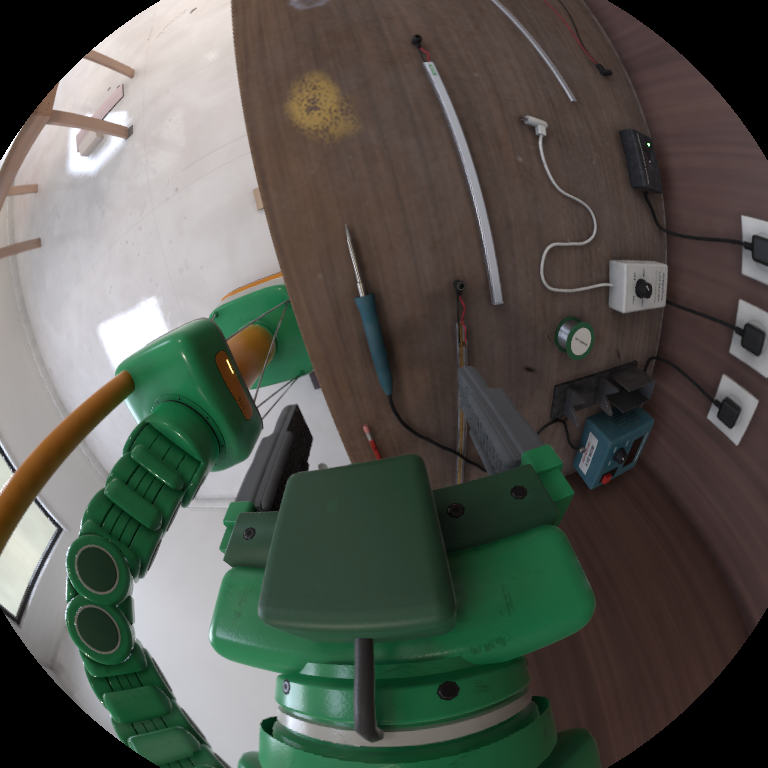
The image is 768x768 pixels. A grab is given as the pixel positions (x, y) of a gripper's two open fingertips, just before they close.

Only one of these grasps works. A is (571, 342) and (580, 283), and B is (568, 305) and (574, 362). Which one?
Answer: B

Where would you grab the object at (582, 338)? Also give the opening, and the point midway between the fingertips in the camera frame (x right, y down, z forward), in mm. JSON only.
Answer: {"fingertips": [[559, 359], [581, 311]], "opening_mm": 72, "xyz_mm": [249, -64, 292]}

